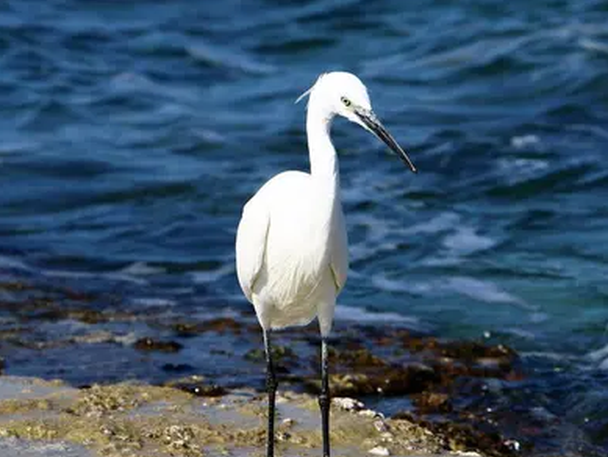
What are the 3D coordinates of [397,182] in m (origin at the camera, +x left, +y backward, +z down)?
(-0.88, -26.25, -0.43)

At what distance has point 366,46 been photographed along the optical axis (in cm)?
3522

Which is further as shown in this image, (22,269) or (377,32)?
(377,32)

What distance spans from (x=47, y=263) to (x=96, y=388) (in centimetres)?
732

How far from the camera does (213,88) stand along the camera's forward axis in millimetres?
32689

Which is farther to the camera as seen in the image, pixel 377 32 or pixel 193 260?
pixel 377 32

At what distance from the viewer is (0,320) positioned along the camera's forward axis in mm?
18611

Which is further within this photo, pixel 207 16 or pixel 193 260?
pixel 207 16

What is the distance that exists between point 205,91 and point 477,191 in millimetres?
7552

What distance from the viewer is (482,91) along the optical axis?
31.2 meters

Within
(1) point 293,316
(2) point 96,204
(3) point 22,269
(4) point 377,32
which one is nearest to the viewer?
(1) point 293,316

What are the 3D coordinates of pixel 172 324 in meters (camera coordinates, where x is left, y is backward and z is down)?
(0.89, -18.86, 0.65)

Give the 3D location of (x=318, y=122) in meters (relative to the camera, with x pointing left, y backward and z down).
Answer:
(-0.06, -11.65, -0.44)

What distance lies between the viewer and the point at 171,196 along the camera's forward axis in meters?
25.8

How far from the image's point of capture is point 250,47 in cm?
3551

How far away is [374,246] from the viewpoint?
2320cm

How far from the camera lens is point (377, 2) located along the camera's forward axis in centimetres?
3807

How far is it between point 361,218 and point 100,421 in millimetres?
10988

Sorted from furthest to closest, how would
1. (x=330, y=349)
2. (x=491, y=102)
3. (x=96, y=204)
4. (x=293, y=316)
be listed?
(x=491, y=102) > (x=96, y=204) > (x=330, y=349) > (x=293, y=316)

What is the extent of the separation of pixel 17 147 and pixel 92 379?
12.5 metres

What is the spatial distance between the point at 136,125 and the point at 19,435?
1692cm

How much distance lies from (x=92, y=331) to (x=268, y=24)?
19.2m

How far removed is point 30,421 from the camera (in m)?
13.6
